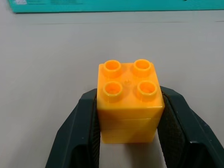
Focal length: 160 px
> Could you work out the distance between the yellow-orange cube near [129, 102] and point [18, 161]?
2.9 inches
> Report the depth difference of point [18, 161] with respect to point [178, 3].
-5.0 inches
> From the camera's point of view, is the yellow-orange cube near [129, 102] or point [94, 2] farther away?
point [94, 2]
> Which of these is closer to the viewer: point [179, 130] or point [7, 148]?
point [179, 130]
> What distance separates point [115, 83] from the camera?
3.1 inches
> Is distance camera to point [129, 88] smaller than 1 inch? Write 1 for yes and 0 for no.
0
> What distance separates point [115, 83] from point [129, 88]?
0.3 inches
